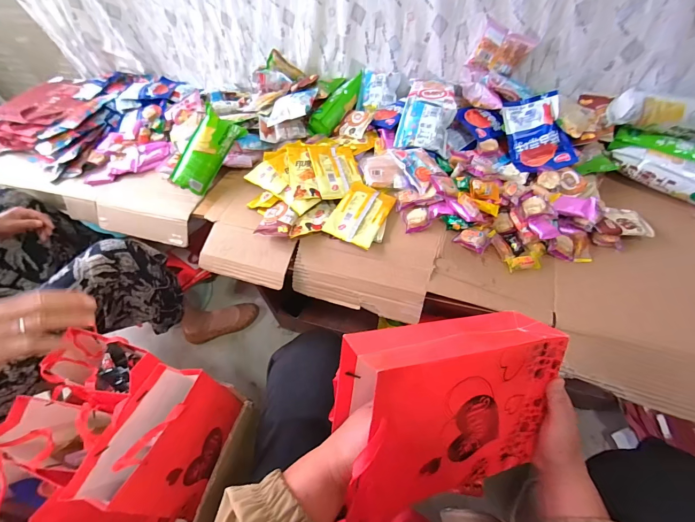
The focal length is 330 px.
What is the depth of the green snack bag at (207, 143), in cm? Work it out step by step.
Edge pixels: (225, 119), (189, 190)
Real size ≈ 19.3 cm
Size in the image = √((225 - 189)² + (190 - 119)²) = 80 px
Distance = focal length × real size / size in the image = 330 × 19.3 / 80 = 79.6 cm
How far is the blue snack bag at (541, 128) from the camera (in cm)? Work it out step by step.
Edge pixels: (537, 95), (558, 170)
Real size ≈ 16.7 cm
Size in the image = √((558 - 537)² + (170 - 95)²) = 78 px
Distance = focal length × real size / size in the image = 330 × 16.7 / 78 = 70.7 cm
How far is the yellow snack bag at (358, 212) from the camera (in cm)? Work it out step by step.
Edge pixels: (373, 188), (344, 241)
Real size ≈ 12.5 cm
Size in the image = √((373 - 344)² + (241 - 188)²) = 60 px
Distance = focal length × real size / size in the image = 330 × 12.5 / 60 = 68.8 cm
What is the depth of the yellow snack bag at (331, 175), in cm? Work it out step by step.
Edge pixels: (326, 143), (340, 198)
Real size ≈ 12.8 cm
Size in the image = √((340 - 326)² + (198 - 143)²) = 57 px
Distance = focal length × real size / size in the image = 330 × 12.8 / 57 = 74.1 cm
